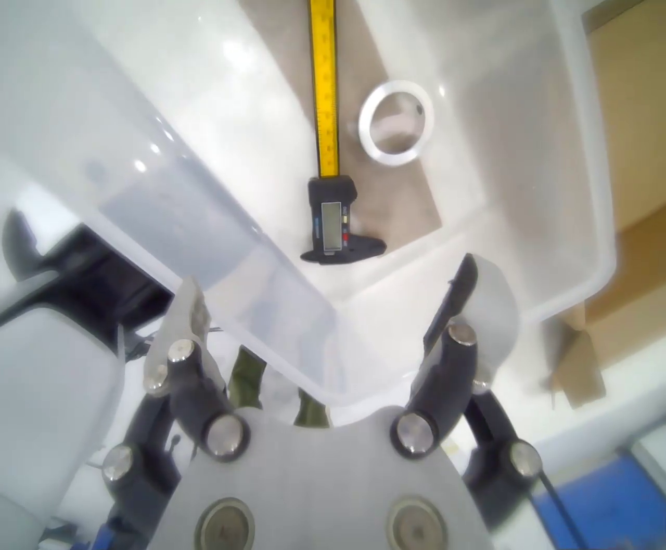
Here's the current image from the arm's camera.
what is distance of the spot at (x=354, y=149) to the camera
a) 31.8 cm b) 101.2 cm c) 56.8 cm d) 17.9 cm
-> d
From this vantage point, how far off is the spot at (x=578, y=154)?
a) 15.7 cm b) 10.6 cm
-> b
nearer the camera? the spot at (x=501, y=392) or the spot at (x=442, y=113)
a) the spot at (x=442, y=113) b) the spot at (x=501, y=392)
-> a
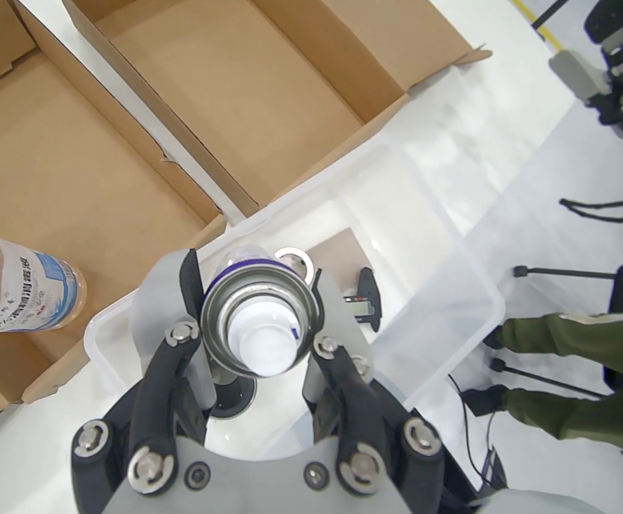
what is distance of the spot at (x=275, y=238) to the camera
a) 62.7 cm b) 31.2 cm
-> b
From this vantage point, how far off is the metal spray can @ (x=258, y=331)?
a) 8.8 cm b) 49.0 cm c) 27.7 cm d) 15.6 cm
-> a
nearer the camera? the spot at (x=80, y=454) or the plastic bottle @ (x=0, y=301)
a) the plastic bottle @ (x=0, y=301) b) the spot at (x=80, y=454)
-> b
